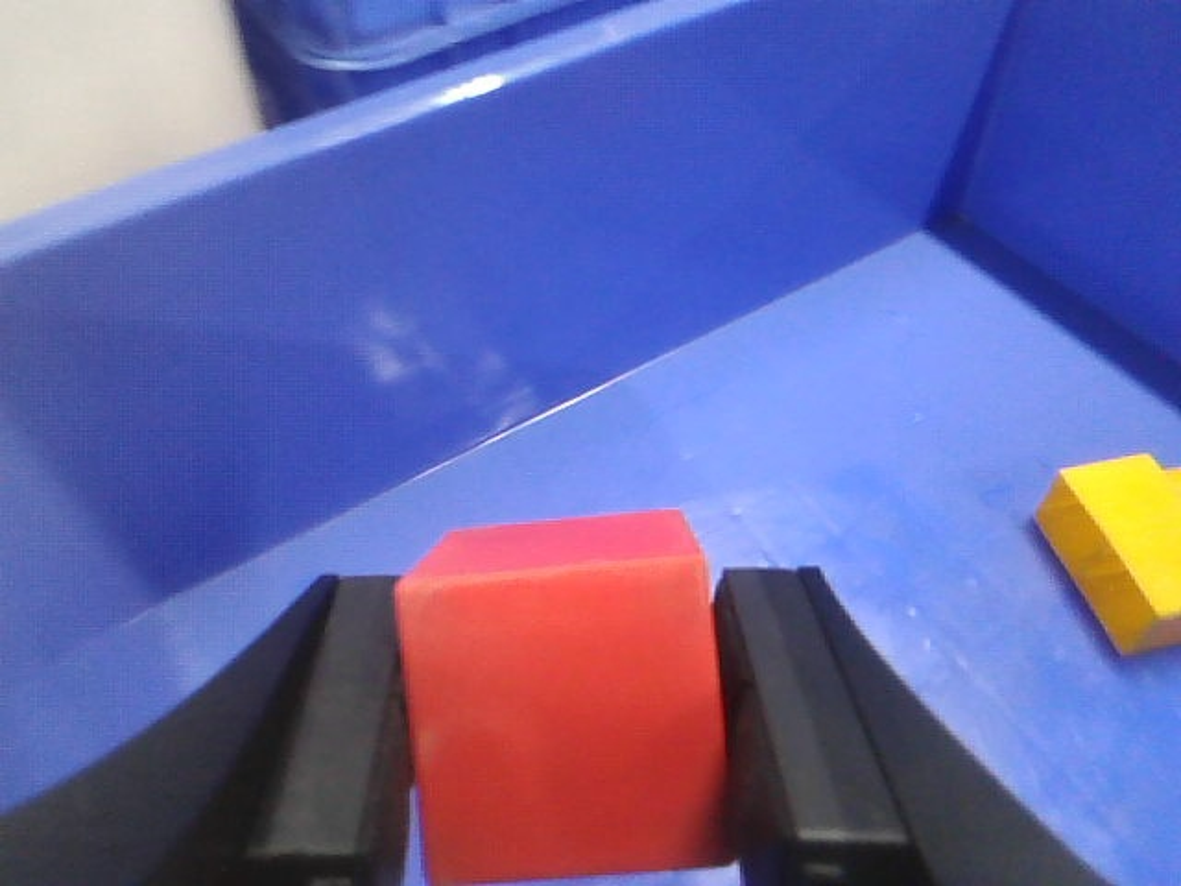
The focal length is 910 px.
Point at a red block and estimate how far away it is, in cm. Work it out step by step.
Position in the image: (563, 693)
Endpoints: (410, 715), (718, 684)
Size in the image = √((718 − 410)² + (715 − 684)²) = 310 px
Real size ≈ 3.3 cm
Depth = focal length × real size / size in the image = 910 × 3.3 / 310 = 9.7 cm
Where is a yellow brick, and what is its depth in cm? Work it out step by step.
Position in the image: (1109, 515)
Endpoints: (1109, 462), (1109, 632)
Size in the image = 632 − 462 = 170 px
Real size ≈ 6.2 cm
Depth = focal length × real size / size in the image = 910 × 6.2 / 170 = 33.2 cm
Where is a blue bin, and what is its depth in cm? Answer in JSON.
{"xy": [805, 275], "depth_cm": 45.6}
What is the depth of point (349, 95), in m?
0.35
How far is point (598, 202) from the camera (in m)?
0.36
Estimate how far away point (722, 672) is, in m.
0.10
